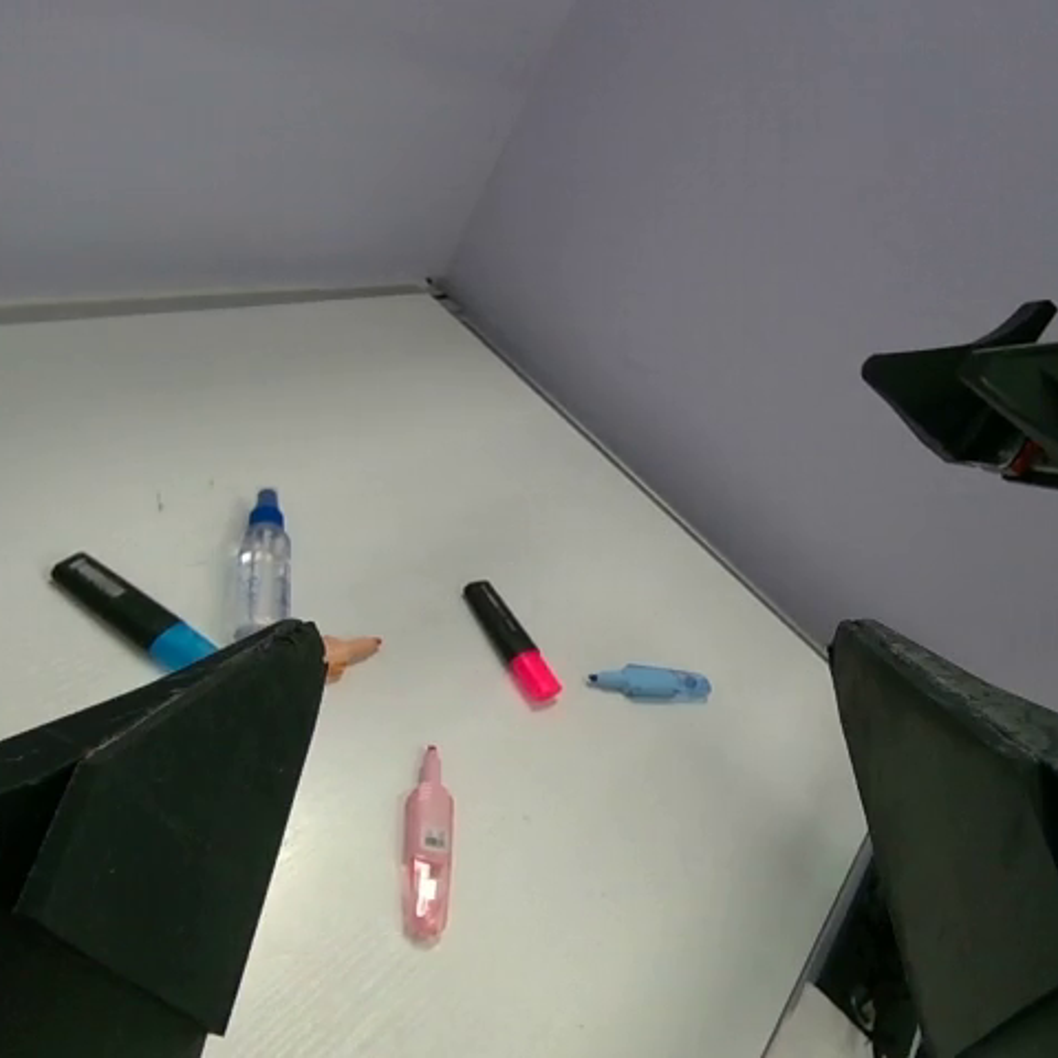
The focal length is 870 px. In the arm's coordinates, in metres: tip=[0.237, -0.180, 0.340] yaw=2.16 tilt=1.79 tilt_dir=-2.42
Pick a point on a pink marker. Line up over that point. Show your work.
Pink marker: pixel (428, 805)
Where the gripper would land: below the image
Offset right in the image ~ 0.068 m
Offset up in the image ~ 0.195 m
Image right, in the arm's axes = (cos(yaw), sin(yaw)) = (cos(2.16), sin(2.16)) = (-0.556, 0.831)
Image up, in the arm's axes = (-sin(yaw), cos(yaw)) = (-0.831, -0.556)
Move = offset right * image right + offset up * image up = 0.068 * (-0.556, 0.831) + 0.195 * (-0.831, -0.556) = (-0.200, -0.052) m
New position = tip + move = (0.237, -0.180) + (-0.200, -0.052) = (0.037, -0.232) m
Distance to move = sqrt((-0.200)**2 + (-0.052)**2) = 0.207 m
Lined up already (within 0.02 m)? 0.207 >= 0.02, so no
